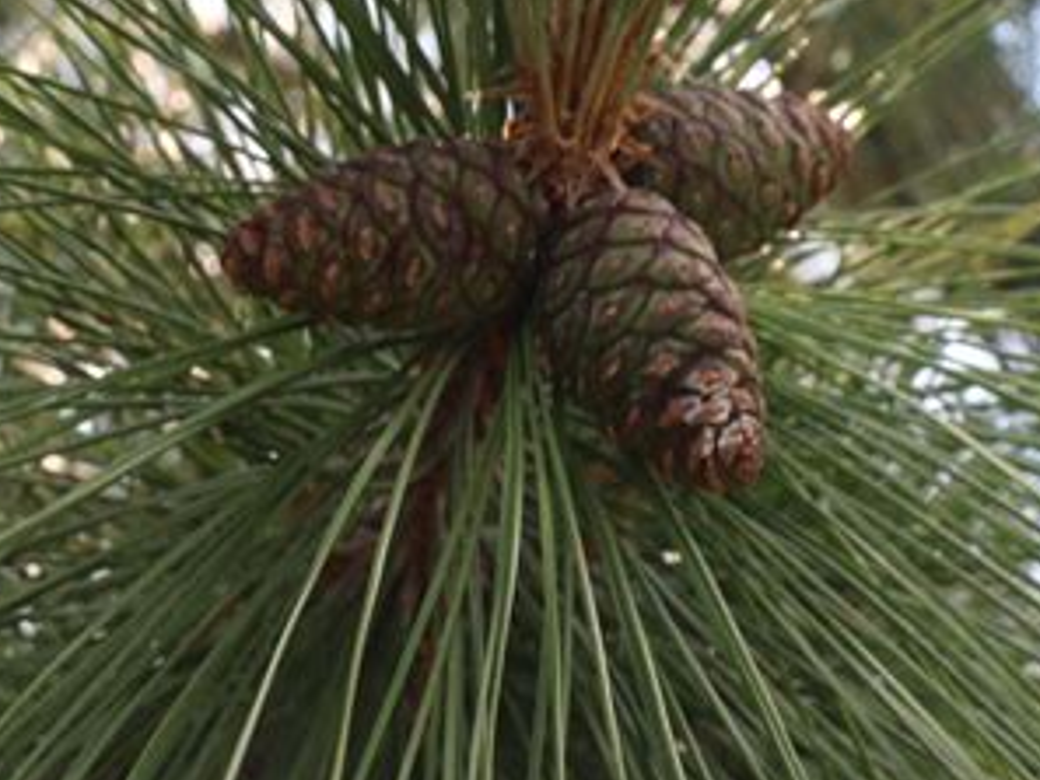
Guess the length of the cluster of pine cone at pixel 572,264. Use m. Round it. -> 0.13 m
What's the grasp width for the brown pine cone at pixel 397,239 (m)? Round it. -> 0.04 m
Where along the depth axis is the cluster of pine cone at pixel 572,264, counting from the camera (m)? Round it. -> 0.95 m
